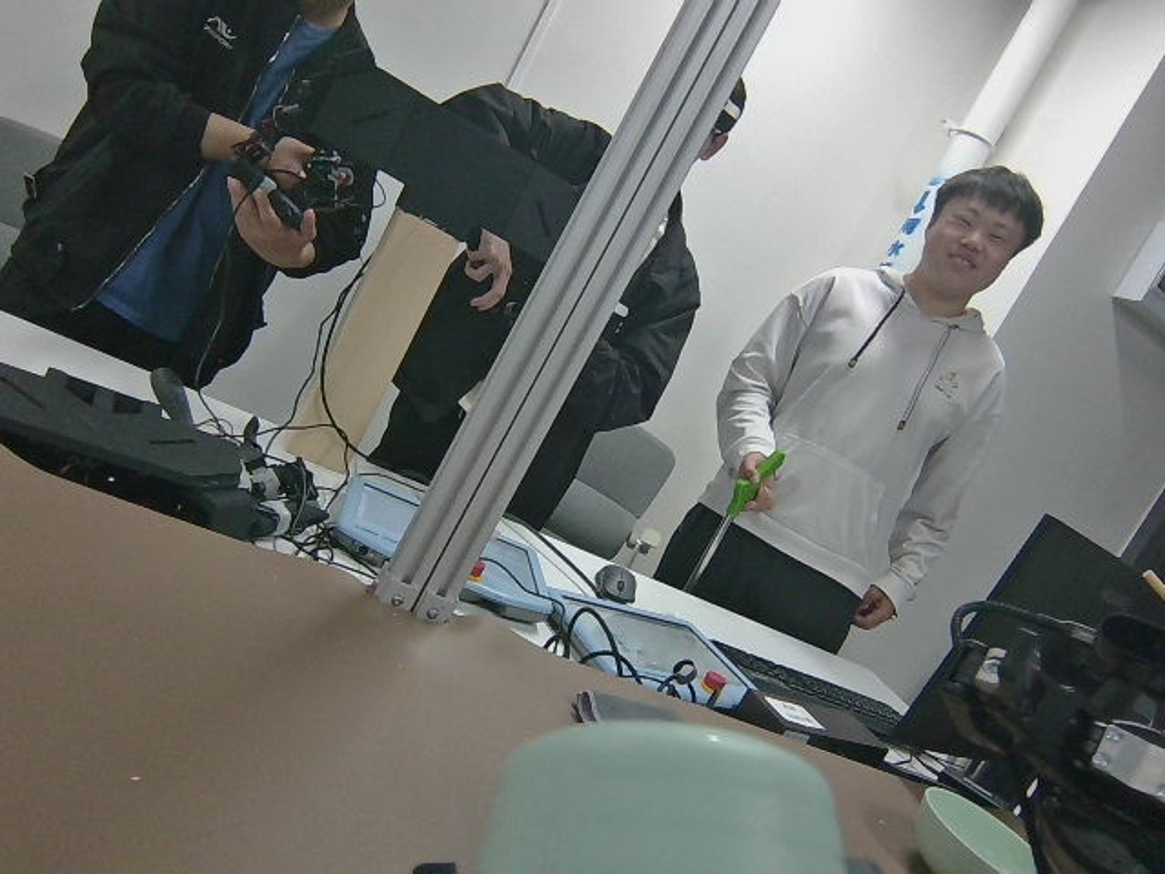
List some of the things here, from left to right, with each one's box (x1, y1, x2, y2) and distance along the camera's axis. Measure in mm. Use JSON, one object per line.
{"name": "aluminum profile post", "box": [377, 0, 779, 623], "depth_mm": 657}
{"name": "light green cup", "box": [477, 721, 845, 874], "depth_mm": 168}
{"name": "black computer mouse", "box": [595, 564, 637, 603], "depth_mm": 1416}
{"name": "black keyboard", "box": [712, 641, 901, 737], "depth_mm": 1410}

